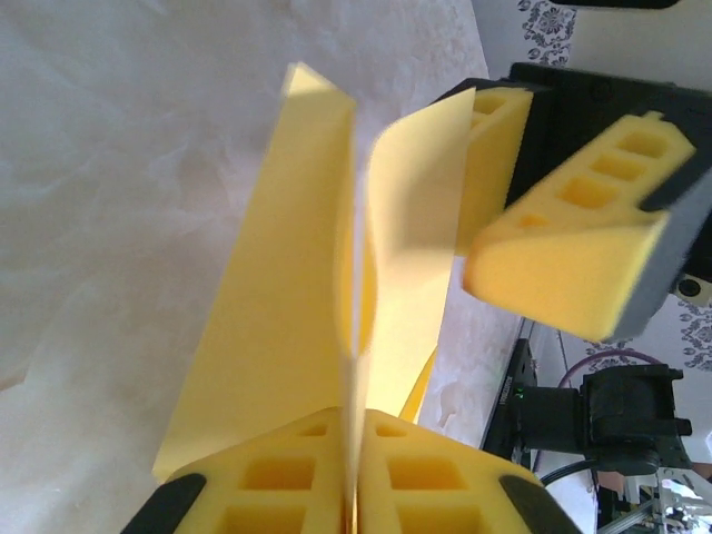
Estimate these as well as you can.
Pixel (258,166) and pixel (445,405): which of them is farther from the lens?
pixel (445,405)
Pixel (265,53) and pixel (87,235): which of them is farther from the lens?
pixel (265,53)
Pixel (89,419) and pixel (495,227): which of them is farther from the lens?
pixel (89,419)
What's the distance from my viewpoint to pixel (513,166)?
0.141 metres
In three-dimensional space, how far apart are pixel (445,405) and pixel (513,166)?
0.238 metres
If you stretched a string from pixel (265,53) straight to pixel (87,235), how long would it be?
0.126 metres
